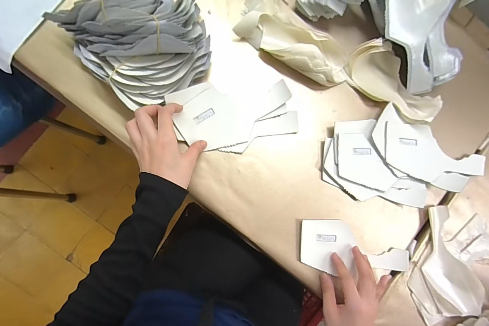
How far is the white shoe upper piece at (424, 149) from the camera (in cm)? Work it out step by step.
Edges: (378, 117), (481, 176)
Physical size: about 19.9 cm
Size in pixels = sqrt((481 - 378)^2 + (176 - 117)^2) = 119 px
Focal length: about 250 px
Depth = focal length * physical size / size in pixels = 250 * 19.9 / 119 = 41.8 cm
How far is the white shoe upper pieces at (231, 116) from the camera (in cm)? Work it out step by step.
Edges: (172, 121), (297, 115)
Physical size: about 19.2 cm
Size in pixels = sqrt((297 - 172)^2 + (121 - 115)^2) = 125 px
Depth = focal length * physical size / size in pixels = 250 * 19.2 / 125 = 38.4 cm
